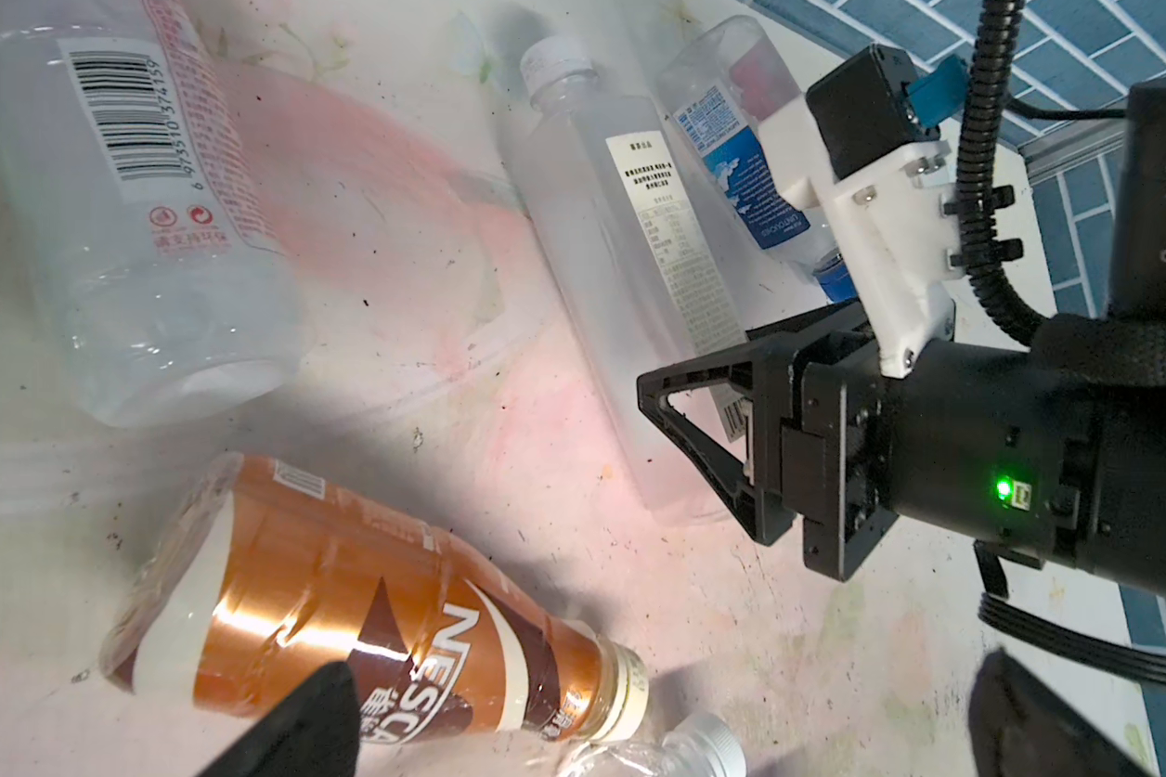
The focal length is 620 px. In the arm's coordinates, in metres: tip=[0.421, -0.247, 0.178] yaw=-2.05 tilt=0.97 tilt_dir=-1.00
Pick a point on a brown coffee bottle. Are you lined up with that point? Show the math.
Brown coffee bottle: at (372, 584)
Spot straight below the gripper: (428, 629)
Offset right in the image ≈ -0.016 m
Offset up in the image ≈ 0.012 m
Image right, in the arm's axes = (cos(yaw), sin(yaw)) = (cos(-2.05), sin(-2.05)) = (-0.461, -0.887)
Image up, in the arm's axes = (-sin(yaw), cos(yaw)) = (0.887, -0.461)
Move = offset right × image right + offset up × image up = -0.016 × (-0.461, -0.887) + 0.012 × (0.887, -0.461) = (0.018, 0.009) m
Goal = tip + move = (0.421, -0.247) + (0.018, 0.009) = (0.439, -0.238) m
Distance to move = √(0.018² + 0.009²) = 0.02012 m
Lined up (within 0.02 m)? 0.02012 ≥ 0.02, so no
